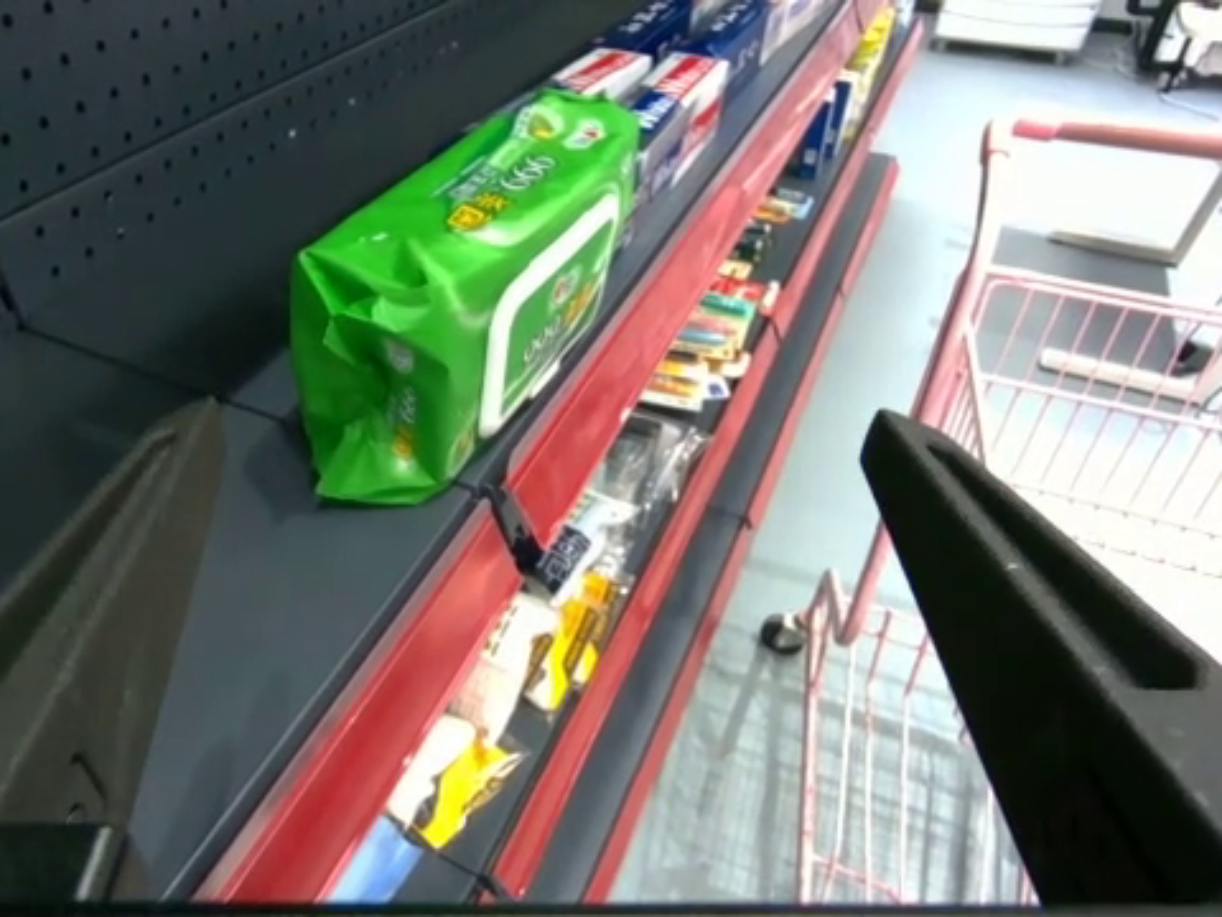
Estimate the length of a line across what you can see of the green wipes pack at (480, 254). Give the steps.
Actual size ≈ 21.1 cm
Endpoints: (308, 442), (618, 105)
Size in pixels = sqrt((618 - 308)^2 + (442 - 105)^2) = 458 px
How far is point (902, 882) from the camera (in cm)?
112.3
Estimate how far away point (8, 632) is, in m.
0.087
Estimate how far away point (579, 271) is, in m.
0.366
